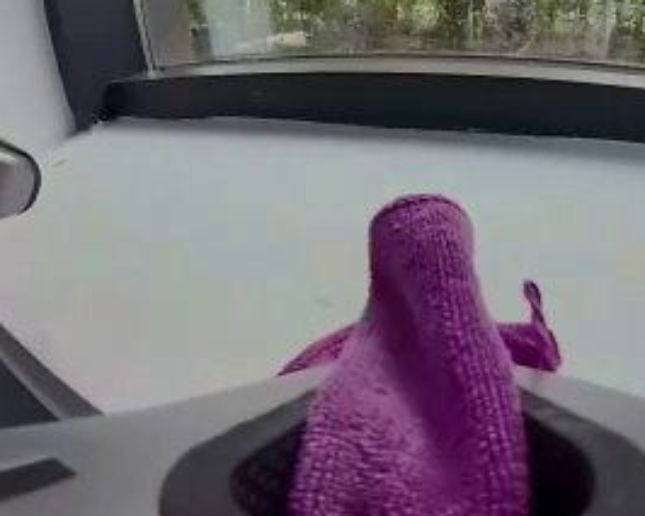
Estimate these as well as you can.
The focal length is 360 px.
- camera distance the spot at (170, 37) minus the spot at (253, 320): 32cm
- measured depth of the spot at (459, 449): 6cm
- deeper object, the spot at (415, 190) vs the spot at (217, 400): the spot at (415, 190)
